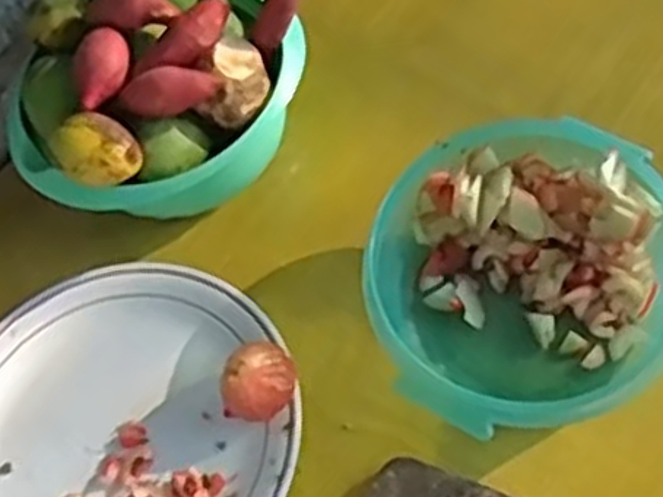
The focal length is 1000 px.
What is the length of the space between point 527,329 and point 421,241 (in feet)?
0.291

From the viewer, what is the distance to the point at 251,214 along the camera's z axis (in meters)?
0.722

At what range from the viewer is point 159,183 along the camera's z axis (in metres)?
0.637

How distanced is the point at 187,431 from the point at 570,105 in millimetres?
347

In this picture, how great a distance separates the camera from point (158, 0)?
0.634m

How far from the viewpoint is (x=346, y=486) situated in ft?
2.020

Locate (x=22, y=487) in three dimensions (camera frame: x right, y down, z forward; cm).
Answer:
(-18.0, 13.9, 63.0)

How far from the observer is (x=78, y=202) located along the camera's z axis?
648 mm

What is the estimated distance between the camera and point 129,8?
0.638 meters

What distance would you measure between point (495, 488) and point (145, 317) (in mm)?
245

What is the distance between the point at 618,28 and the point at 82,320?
43.1 cm

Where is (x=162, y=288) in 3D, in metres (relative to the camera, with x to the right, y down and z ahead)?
(-0.107, 0.025, 0.667)

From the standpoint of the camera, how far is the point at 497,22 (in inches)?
29.52

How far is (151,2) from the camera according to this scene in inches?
24.99

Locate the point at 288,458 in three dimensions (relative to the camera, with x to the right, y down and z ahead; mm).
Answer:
(-24, 122, 605)

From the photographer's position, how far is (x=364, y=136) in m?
0.744
